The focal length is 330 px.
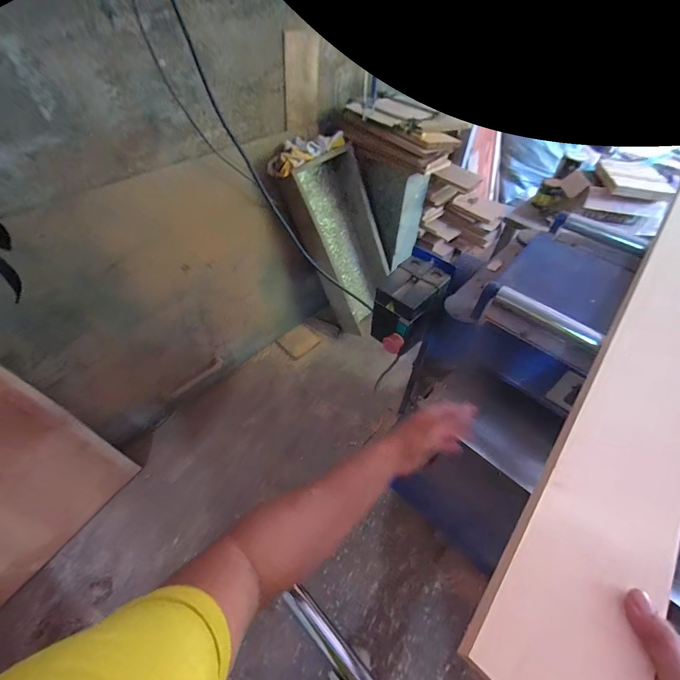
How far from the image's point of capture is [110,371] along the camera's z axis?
1313 millimetres

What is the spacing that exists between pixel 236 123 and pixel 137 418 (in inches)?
48.84

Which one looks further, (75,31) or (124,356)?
(124,356)

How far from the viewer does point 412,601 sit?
1.115 meters

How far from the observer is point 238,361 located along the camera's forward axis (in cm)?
159.7

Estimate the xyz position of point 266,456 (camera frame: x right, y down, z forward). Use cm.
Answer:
(-31.9, 50.2, 141.4)

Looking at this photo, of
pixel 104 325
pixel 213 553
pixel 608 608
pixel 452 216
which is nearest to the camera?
pixel 608 608

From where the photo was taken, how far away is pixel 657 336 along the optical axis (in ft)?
1.502

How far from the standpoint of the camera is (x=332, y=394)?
1.599 m

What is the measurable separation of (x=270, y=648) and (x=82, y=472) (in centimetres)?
91.2

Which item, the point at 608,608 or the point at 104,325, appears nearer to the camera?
the point at 608,608

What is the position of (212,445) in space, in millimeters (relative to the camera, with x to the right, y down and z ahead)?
(-558, 463, 1432)

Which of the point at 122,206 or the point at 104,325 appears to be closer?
the point at 122,206

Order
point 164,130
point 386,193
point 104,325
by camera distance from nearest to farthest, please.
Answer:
point 164,130 → point 104,325 → point 386,193

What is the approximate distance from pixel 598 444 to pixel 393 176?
4.441 feet

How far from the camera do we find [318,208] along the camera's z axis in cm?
149.2

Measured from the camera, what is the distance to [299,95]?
4.254 feet

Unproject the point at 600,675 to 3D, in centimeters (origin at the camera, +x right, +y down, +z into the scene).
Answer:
(20.0, 25.8, 25.1)

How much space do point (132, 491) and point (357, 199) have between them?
1596 millimetres

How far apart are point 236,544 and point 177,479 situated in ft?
4.121

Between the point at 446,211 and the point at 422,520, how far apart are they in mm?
1452

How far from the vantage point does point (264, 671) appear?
3.327 ft

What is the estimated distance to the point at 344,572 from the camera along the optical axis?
1156mm
